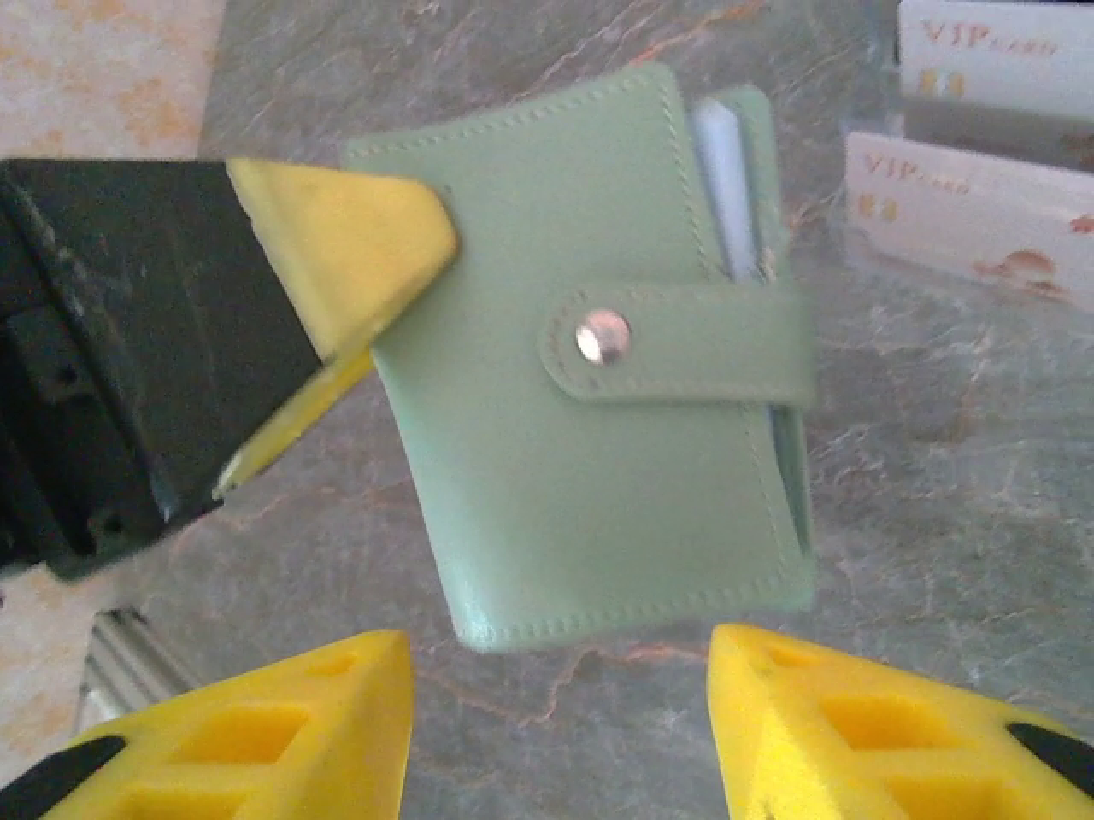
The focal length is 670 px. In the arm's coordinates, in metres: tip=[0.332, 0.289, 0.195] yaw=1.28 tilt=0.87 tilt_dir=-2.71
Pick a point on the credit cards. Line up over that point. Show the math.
Credit cards: pixel (975, 212)
Going straight down, the gripper lands at: (670, 624)
Offset right in the picture: about 0.044 m
Offset up in the picture: about 0.105 m
Picture right, in the arm's axes = (cos(yaw), sin(yaw)) = (cos(1.28), sin(1.28)) = (0.287, 0.958)
Picture up, in the arm's axes = (-sin(yaw), cos(yaw)) = (-0.958, 0.287)
Move = offset right * picture right + offset up * picture up = 0.044 * (0.287, 0.958) + 0.105 * (-0.958, 0.287) = (-0.088, 0.072) m
Target = tip + move = (0.332, 0.289) + (-0.088, 0.072) = (0.244, 0.361) m
Distance to move = sqrt((-0.088)^2 + 0.072^2) = 0.114 m
Lined up already (within 0.02 m)? 0.114 >= 0.02, so no
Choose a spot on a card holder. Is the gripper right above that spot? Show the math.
Card holder: pixel (599, 359)
Going straight down, the gripper lands at: (670, 624)
Offset right in the picture: about -0.004 m
Offset up in the picture: about 0.046 m
Picture right, in the arm's axes = (cos(yaw), sin(yaw)) = (cos(1.28), sin(1.28)) = (0.287, 0.958)
Picture up, in the arm's axes = (-sin(yaw), cos(yaw)) = (-0.958, 0.287)
Move = offset right * picture right + offset up * picture up = -0.004 * (0.287, 0.958) + 0.046 * (-0.958, 0.287) = (-0.045, 0.009) m
Target = tip + move = (0.332, 0.289) + (-0.045, 0.009) = (0.287, 0.298) m
Distance to move = sqrt((-0.045)^2 + 0.009^2) = 0.046 m
Lined up (within 0.02 m)? 0.046 >= 0.02, so no
